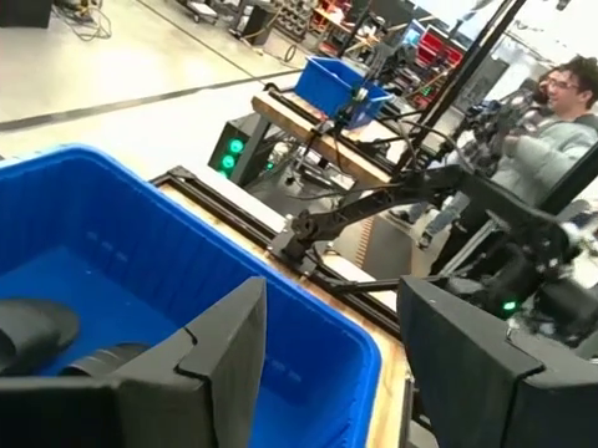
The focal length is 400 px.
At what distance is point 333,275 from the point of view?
101.4 centimetres

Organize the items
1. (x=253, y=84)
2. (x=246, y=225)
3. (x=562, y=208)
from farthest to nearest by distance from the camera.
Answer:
(x=253, y=84) > (x=246, y=225) > (x=562, y=208)

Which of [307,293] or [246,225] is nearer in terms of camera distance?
[307,293]

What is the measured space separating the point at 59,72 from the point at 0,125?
3.003ft

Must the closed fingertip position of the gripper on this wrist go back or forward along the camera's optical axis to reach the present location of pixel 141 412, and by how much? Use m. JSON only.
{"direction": "back", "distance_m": 0.071}

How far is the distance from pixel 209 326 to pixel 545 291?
681 mm

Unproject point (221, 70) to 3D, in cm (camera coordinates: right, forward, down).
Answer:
(-87.5, 454.5, -172.9)

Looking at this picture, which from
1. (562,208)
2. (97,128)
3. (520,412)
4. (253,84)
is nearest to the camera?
(520,412)

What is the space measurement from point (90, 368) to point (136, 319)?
0.21 m

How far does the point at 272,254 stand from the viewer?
0.98m

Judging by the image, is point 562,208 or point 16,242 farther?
point 562,208

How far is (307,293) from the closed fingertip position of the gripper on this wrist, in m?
0.51

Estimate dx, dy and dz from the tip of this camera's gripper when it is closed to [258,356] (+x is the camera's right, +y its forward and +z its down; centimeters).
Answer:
(-2.0, -1.8, 1.0)

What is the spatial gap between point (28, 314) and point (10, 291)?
0.553 feet

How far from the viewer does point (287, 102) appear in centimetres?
205.3

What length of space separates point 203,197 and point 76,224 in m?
0.38

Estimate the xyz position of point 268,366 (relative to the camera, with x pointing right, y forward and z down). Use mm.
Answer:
(-51, 670, 238)

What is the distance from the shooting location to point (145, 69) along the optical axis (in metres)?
3.63

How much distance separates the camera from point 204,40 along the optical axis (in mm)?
5040

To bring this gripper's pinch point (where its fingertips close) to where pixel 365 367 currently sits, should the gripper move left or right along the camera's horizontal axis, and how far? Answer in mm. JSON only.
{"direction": "right", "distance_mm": 81}

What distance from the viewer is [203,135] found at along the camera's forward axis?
3196 mm

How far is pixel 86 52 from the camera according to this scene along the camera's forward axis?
3.32 metres

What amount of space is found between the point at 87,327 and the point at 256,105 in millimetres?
1534

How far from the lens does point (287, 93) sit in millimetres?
2137

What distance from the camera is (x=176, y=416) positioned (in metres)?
0.05

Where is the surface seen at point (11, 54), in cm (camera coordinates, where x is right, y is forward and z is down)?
(-197.4, 276.9, -116.9)

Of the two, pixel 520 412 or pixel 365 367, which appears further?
pixel 365 367
